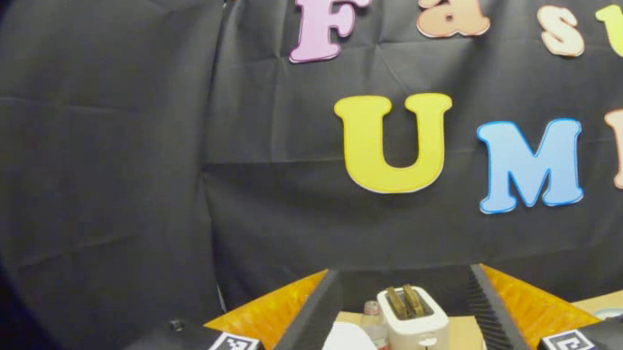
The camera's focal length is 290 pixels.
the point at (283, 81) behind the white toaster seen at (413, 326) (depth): 48.5 cm.
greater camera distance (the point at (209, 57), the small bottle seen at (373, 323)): The point at (209, 57).
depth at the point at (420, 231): 85.3 cm.
